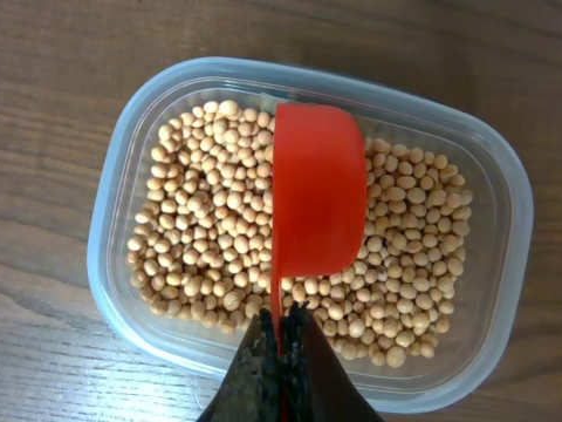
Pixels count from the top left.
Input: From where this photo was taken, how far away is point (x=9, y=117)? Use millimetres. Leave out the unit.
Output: 203
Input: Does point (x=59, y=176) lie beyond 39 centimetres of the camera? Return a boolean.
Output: false
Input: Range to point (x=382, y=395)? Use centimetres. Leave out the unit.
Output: 14
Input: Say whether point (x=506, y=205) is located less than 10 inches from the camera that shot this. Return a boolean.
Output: true
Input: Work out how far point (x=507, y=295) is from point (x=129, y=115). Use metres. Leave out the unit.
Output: 0.15
